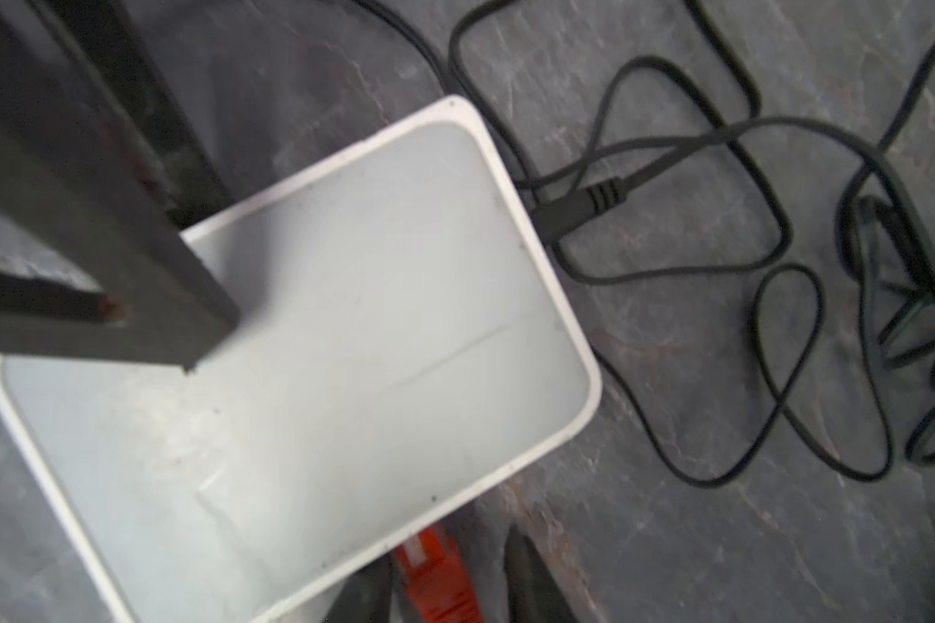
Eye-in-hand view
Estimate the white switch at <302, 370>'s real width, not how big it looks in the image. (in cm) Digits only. 6.9
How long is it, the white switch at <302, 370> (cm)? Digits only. 10.3
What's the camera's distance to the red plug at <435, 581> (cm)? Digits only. 8.9
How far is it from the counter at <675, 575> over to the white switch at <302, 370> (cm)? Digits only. 11.1
